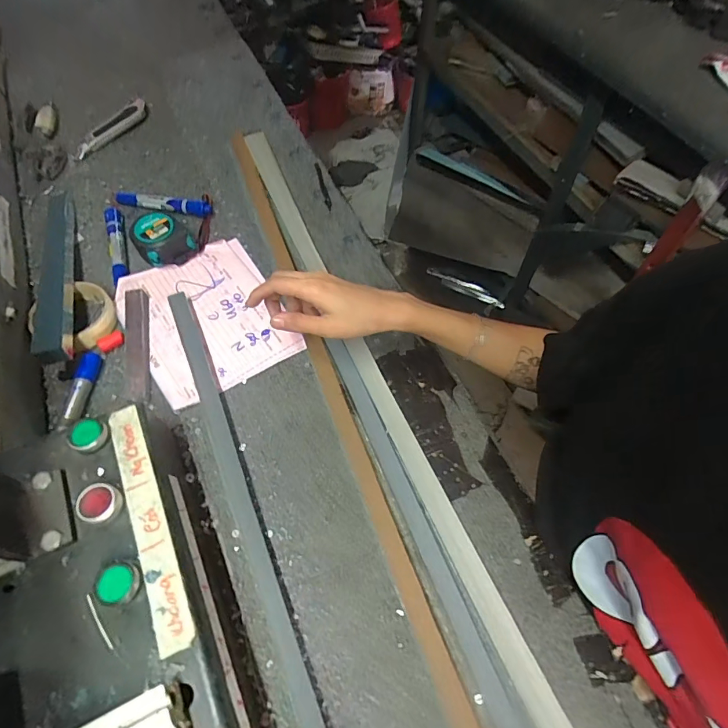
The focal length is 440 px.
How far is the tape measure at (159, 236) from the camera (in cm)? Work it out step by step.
Edge pixels: (130, 240), (196, 240)
True size across the line of sight ≈ 8.3 cm
Size in pixels = 196 − 130 = 66 px
Depth = focal length × true size / size in pixels = 440 × 8.3 / 66 = 55.3 cm
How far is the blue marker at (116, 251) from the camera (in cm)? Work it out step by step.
Edge pixels: (111, 206), (121, 278)
True size across the line of sight ≈ 9.4 cm
Size in pixels = √((121 − 111)² + (278 − 206)²) = 73 px
Depth = focal length × true size / size in pixels = 440 × 9.4 / 73 = 56.7 cm
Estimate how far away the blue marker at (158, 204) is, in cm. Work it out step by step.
Edge pixels: (114, 200), (213, 209)
True size across the line of sight ≈ 13.5 cm
Size in pixels = √((213 − 114)² + (209 − 200)²) = 99 px
Depth = focal length × true size / size in pixels = 440 × 13.5 / 99 = 60.0 cm
